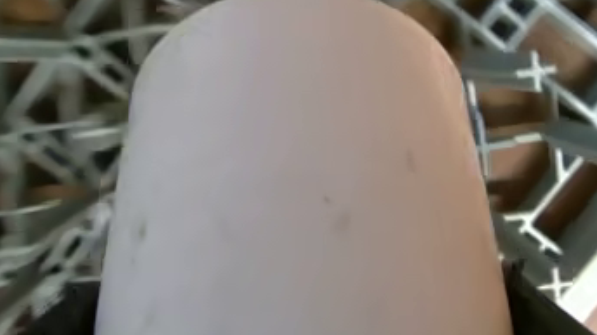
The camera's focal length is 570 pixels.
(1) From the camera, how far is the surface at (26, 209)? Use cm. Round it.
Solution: Roughly 27 cm
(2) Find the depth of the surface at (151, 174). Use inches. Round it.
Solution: Roughly 3 in
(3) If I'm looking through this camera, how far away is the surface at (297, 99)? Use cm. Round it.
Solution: Roughly 8 cm
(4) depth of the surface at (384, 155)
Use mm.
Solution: Roughly 83 mm
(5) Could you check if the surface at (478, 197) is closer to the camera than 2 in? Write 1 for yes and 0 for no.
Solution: 0
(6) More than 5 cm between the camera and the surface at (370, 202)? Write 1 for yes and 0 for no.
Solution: 1
